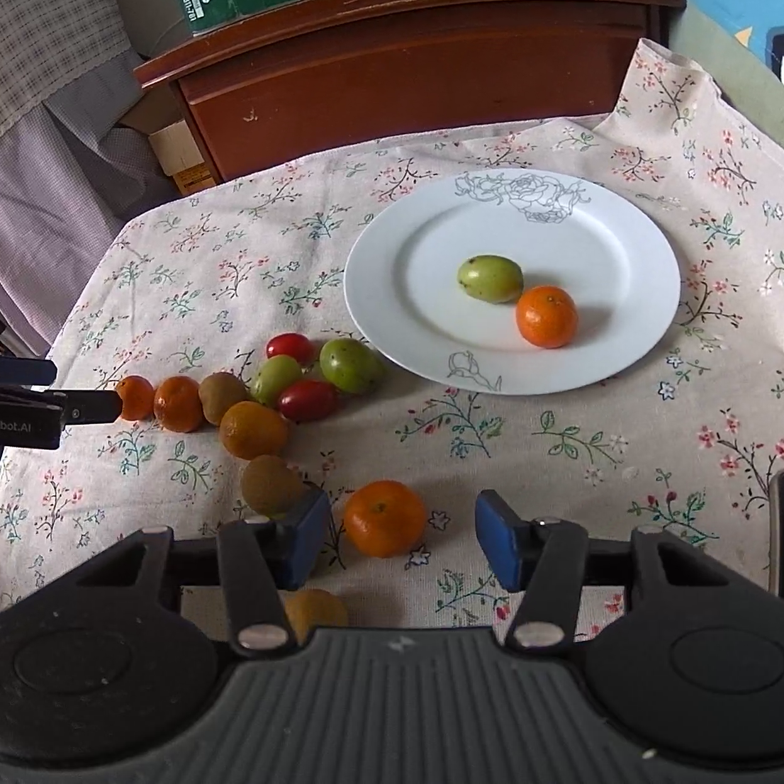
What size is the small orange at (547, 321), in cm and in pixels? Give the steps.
Actual size ≈ 3.1 cm
Edges: (547, 285), (547, 348)
Size in the image = 348 - 285 = 63 px
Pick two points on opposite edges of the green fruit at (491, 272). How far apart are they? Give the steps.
Actual size ≈ 2.6 cm
Edges: (485, 301), (496, 255)
Size in the image = √((496 - 485)² + (301 - 255)²) = 47 px
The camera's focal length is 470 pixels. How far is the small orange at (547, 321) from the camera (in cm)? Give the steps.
Distance = focal length · actual size / size in the image = 470 · 3.1 / 63 = 23.1 cm
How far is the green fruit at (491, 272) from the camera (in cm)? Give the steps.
Distance = focal length · actual size / size in the image = 470 · 2.6 / 47 = 26.0 cm
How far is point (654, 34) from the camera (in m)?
0.271
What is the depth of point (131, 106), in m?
0.503
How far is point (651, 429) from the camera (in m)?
0.197
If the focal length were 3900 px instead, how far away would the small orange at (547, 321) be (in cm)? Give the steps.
Distance = focal length · actual size / size in the image = 3900 · 3.1 / 63 = 191.9 cm
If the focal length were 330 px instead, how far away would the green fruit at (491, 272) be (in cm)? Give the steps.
Distance = focal length · actual size / size in the image = 330 · 2.6 / 47 = 18.3 cm
